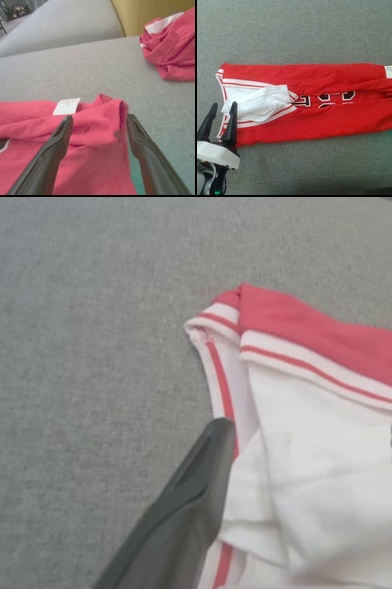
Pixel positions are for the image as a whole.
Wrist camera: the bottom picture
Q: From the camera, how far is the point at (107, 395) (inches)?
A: 6.3 in
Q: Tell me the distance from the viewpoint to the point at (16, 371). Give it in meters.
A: 0.162 m
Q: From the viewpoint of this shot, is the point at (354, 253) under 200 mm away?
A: no
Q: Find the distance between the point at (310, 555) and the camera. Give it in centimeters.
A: 11.5 cm
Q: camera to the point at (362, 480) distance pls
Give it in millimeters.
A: 120 mm
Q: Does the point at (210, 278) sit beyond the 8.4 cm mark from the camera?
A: yes
